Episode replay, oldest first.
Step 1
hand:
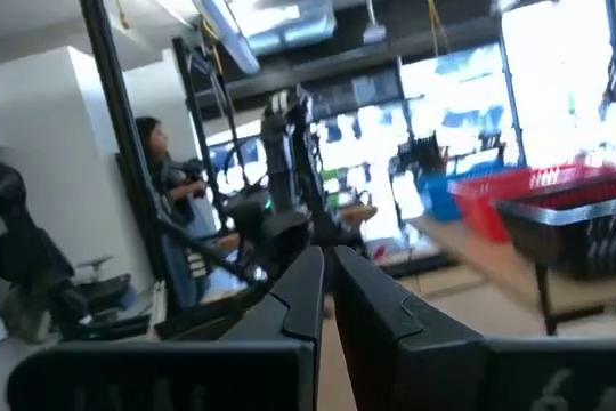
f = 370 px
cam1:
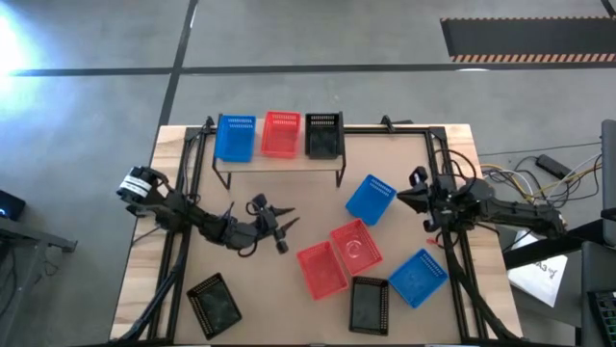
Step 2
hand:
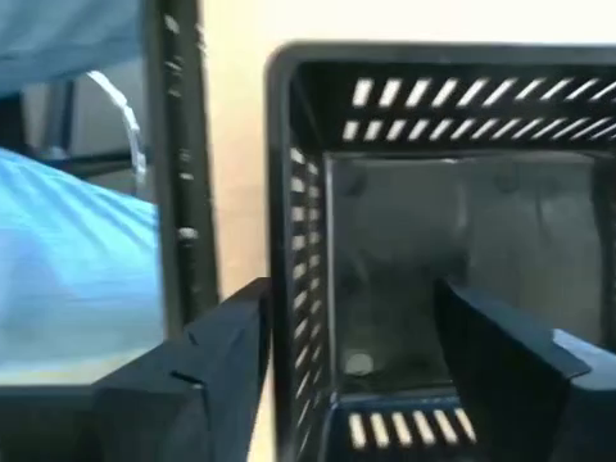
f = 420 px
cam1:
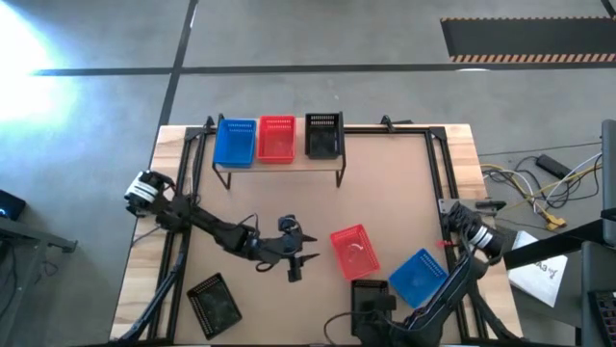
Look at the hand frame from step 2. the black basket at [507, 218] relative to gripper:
right by 53 millimeters / up by 9 millimeters / forward by 44 millimeters
